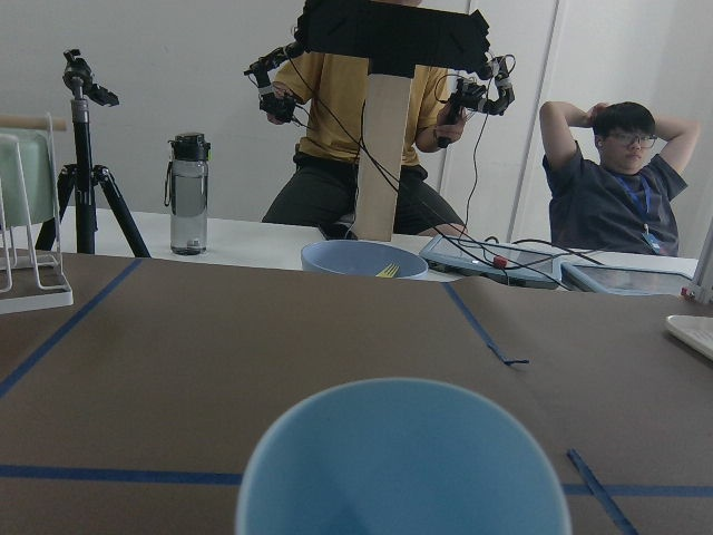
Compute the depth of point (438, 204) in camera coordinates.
About 1.57 m.
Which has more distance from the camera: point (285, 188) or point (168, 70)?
Point (168, 70).
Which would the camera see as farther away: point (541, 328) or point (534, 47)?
Point (534, 47).
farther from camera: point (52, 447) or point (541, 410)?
Point (541, 410).
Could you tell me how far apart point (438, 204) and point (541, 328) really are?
About 1.02 m.
